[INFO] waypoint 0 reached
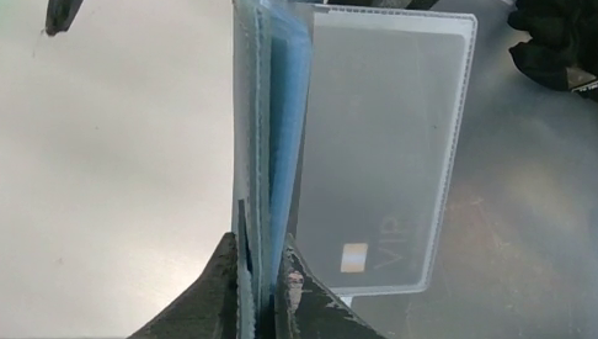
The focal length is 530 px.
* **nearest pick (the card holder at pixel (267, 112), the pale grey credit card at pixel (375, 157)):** The card holder
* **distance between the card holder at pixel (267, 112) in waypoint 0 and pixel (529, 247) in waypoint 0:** 670 millimetres
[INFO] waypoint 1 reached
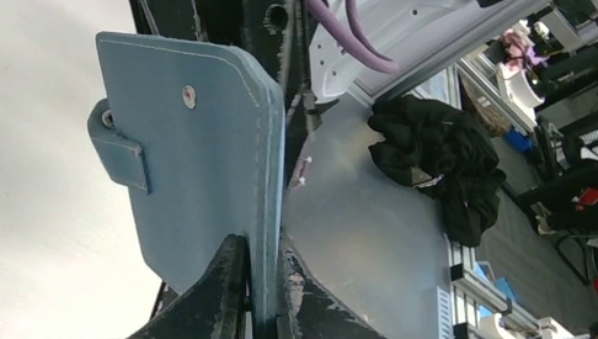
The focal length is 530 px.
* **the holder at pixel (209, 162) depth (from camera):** 145 millimetres
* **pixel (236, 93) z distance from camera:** 125 millimetres
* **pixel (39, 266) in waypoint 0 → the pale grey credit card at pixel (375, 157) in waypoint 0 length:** 380 millimetres
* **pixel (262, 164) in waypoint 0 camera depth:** 97 millimetres
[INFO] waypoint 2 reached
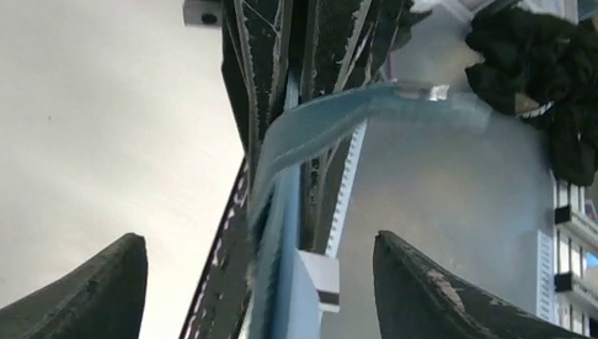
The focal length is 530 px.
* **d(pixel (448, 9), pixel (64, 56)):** 621 millimetres
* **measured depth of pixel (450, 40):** 831 millimetres
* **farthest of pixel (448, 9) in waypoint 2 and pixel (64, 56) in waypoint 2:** Pixel (448, 9) in waypoint 2
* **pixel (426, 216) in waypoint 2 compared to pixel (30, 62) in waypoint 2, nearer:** Pixel (30, 62) in waypoint 2
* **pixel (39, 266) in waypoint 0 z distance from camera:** 442 millimetres
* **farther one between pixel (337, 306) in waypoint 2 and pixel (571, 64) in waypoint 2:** Pixel (571, 64) in waypoint 2
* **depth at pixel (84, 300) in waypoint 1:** 473 millimetres
